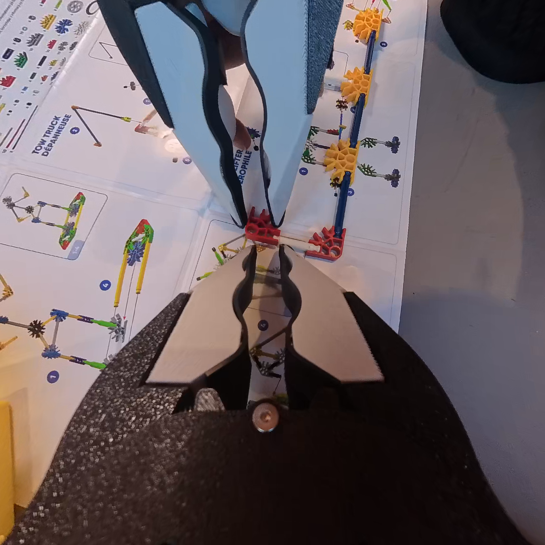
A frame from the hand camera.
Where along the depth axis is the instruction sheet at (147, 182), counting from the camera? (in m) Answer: Approx. 0.168 m
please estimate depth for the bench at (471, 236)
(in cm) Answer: Approx. 16.8 cm
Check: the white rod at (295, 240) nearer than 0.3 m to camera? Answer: Yep
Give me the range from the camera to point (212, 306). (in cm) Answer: Approx. 8.9 cm
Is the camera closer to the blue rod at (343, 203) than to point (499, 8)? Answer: Yep
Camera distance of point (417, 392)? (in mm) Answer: Approx. 61 mm
